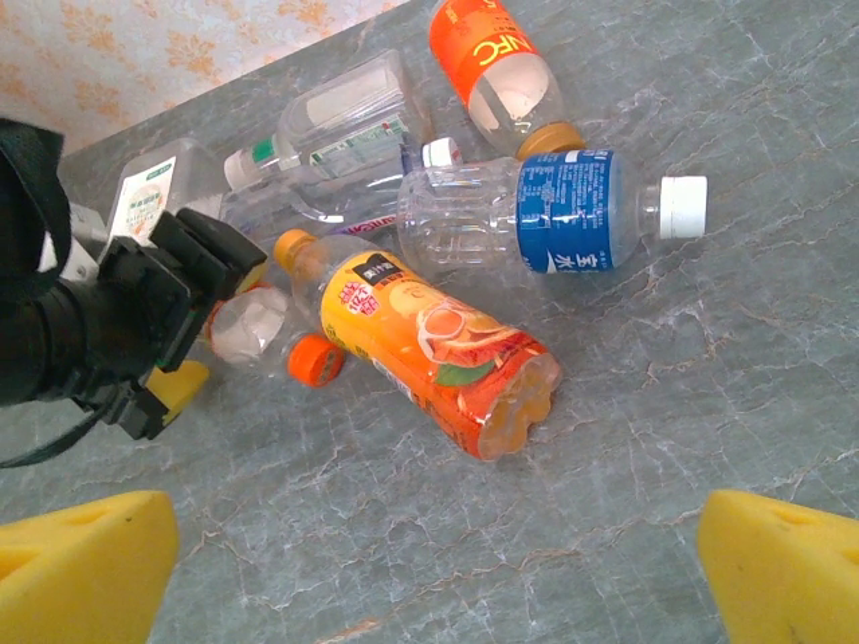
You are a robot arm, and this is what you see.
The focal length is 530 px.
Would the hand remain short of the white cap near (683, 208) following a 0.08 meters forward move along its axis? yes
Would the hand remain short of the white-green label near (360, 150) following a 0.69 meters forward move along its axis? no
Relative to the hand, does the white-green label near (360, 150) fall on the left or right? left
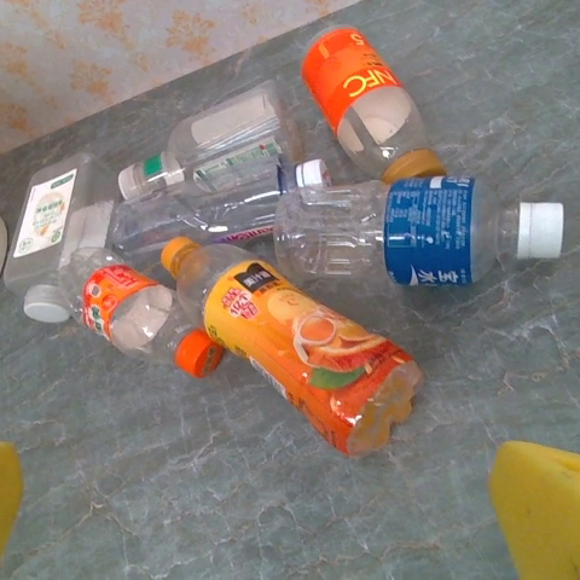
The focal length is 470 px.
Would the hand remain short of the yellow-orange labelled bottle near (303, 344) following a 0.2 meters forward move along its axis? no
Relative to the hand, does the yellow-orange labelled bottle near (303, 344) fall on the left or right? right
